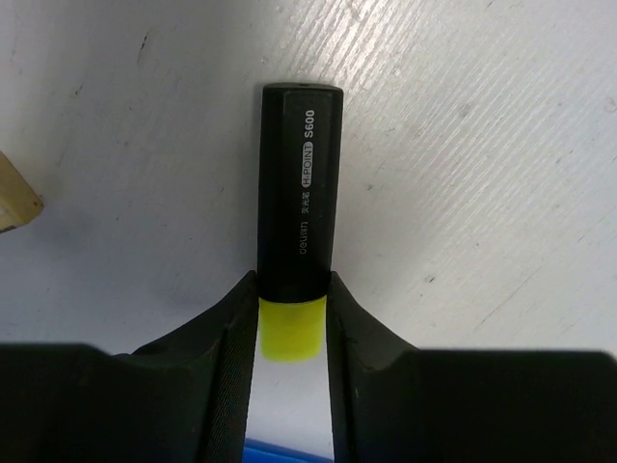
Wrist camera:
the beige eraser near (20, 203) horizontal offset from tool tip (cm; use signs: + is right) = -8.3
